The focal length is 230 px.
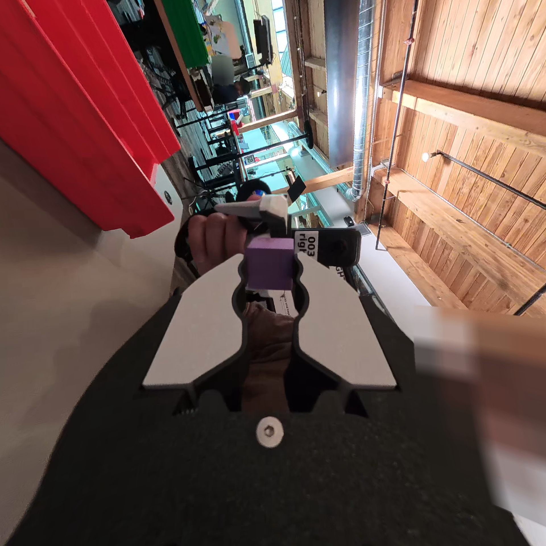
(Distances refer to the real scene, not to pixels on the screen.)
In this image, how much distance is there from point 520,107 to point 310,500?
3.370 m

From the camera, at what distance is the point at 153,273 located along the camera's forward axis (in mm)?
407

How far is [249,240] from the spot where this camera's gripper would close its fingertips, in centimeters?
8.4

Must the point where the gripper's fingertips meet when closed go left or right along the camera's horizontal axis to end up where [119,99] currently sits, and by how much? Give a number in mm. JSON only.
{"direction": "left", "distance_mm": 235}

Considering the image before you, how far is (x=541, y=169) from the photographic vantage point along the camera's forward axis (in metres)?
2.083

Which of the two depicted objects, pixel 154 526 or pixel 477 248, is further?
pixel 477 248

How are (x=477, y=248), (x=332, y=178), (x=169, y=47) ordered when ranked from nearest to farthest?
(x=169, y=47) → (x=477, y=248) → (x=332, y=178)

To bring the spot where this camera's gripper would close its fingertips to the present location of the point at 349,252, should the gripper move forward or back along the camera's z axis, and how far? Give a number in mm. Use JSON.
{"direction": "forward", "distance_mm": 120}

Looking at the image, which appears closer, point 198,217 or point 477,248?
point 198,217

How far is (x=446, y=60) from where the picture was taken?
2.685 meters

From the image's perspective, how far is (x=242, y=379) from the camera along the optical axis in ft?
0.246

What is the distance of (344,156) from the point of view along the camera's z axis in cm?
439.8

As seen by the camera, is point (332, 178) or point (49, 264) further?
point (332, 178)

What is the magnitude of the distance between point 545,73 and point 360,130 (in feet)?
6.336

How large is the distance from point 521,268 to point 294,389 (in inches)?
128.59

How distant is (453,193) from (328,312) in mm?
4063

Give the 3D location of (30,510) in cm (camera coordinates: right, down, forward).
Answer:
(-4.4, 4.3, 4.2)

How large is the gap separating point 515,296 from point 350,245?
10.204ft

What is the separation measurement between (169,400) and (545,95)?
132.05 inches

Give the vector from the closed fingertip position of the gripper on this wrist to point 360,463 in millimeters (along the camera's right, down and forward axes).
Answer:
(18, 47, -99)

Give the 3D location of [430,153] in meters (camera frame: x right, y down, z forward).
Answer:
(2.109, -1.609, 3.075)

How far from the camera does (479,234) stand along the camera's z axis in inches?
110.13

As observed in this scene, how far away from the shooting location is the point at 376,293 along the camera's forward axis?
4.028 meters

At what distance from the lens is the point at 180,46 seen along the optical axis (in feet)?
3.915

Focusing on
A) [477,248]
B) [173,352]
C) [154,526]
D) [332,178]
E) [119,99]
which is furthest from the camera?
[332,178]

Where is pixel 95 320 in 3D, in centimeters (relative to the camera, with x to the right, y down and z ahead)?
(-20.2, 5.5, 26.1)

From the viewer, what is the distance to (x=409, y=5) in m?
2.819
